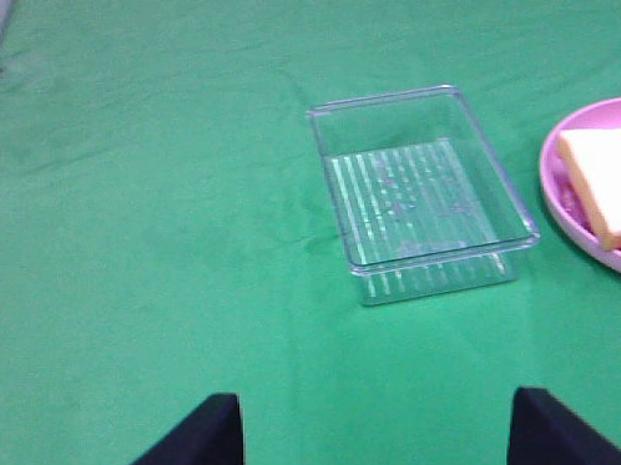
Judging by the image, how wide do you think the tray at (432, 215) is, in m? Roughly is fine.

Something like 0.14 metres.

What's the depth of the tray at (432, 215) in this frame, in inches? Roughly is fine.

Around 20 inches.

